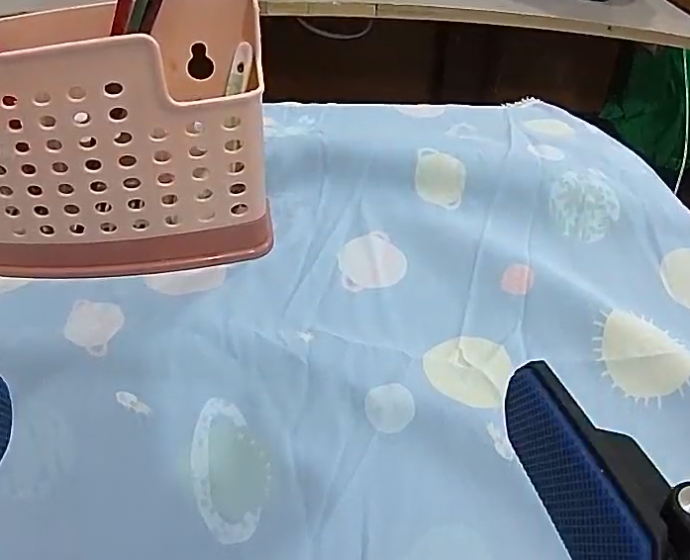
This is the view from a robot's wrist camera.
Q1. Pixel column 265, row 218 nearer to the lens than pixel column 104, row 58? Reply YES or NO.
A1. NO

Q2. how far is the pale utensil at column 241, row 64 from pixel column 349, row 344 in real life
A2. approx 16.9 centimetres

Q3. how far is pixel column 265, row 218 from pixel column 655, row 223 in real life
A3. Around 26.1 centimetres.

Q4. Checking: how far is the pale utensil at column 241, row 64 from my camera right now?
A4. Roughly 33.4 centimetres from the viewpoint.

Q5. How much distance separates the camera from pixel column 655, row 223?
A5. 38.1 centimetres.

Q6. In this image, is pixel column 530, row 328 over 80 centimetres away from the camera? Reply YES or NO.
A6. NO

